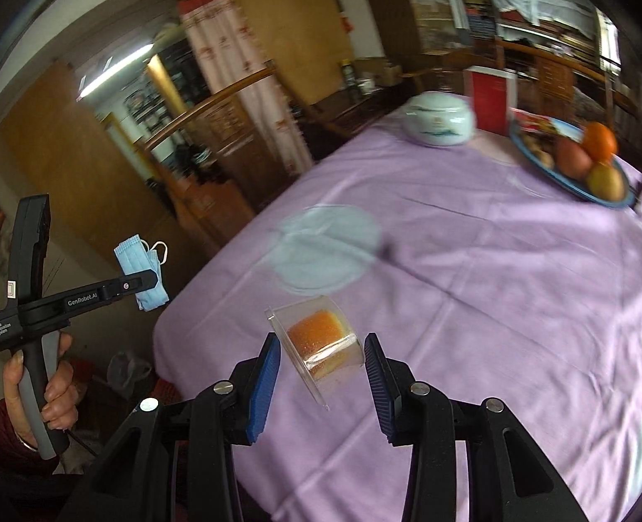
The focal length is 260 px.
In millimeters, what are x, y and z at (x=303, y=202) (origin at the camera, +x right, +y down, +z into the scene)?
(-29, -96, 412)

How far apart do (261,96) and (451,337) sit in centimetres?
182.8

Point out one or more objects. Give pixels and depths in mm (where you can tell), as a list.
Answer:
- tabletop (467,283): 250 mm
- clear plastic cup (317,346)

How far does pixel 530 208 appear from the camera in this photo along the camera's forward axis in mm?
271

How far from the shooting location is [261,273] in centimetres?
34.8

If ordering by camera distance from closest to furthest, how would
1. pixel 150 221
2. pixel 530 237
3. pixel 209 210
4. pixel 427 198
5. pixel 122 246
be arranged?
pixel 122 246
pixel 530 237
pixel 427 198
pixel 150 221
pixel 209 210

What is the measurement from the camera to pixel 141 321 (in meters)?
1.161

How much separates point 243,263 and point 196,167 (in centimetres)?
342.0

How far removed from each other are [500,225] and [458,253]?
0.084m

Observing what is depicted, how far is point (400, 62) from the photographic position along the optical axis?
164.9cm

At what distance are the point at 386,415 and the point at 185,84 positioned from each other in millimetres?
4250

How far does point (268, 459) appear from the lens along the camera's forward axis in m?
0.192

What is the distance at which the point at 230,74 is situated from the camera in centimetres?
128.7

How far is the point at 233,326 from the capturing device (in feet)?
1.009

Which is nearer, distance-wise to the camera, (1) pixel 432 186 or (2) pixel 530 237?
(2) pixel 530 237

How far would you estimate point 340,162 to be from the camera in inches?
17.97

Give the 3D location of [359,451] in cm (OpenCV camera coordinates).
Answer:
(3.5, 17.1, 18.3)

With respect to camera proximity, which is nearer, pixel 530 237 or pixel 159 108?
pixel 530 237
